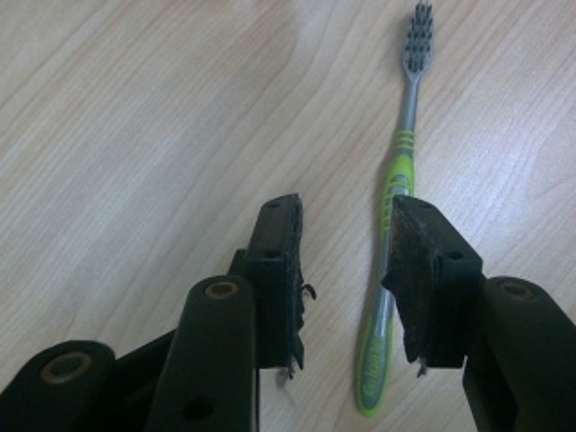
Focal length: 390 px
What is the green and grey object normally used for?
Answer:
Brushing teeth
Please give distance of the toothbrush at pixel (405, 135) from the surface at (558, 301). A rough figure will do. Answer in a sentence.
Answer:
A string stretched from the toothbrush at pixel (405, 135) to the surface at (558, 301) would measure 10 cm.
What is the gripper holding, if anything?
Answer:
The gripper's jaws are open and it isn't holding anything.
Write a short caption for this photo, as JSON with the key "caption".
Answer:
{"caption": "A green and grey toothbrush on a wood-grain surface beneath an open black gripper"}
How much farther off is the surface at (558, 301) than the surface at (218, 317)? A rough figure will do. Answer in a sentence.
Answer:
The camera's distance to the surface at (558, 301) is greater than its distance to the surface at (218, 317) by 11 cm.
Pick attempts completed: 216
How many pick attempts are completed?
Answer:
216 pick attempts
